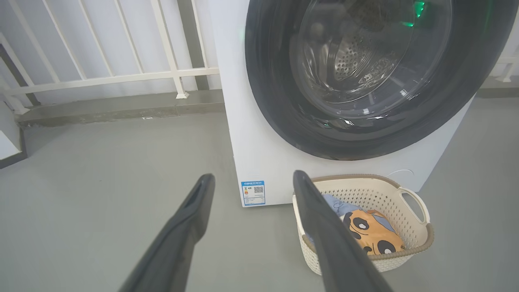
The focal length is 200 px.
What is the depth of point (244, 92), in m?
0.408
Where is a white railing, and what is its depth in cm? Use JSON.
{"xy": [175, 73], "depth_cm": 113.8}
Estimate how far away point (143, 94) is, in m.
1.289
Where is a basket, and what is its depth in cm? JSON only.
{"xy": [368, 191], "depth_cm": 55.9}
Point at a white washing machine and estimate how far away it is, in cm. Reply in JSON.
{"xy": [354, 75], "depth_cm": 45.0}
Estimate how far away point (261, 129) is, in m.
0.458
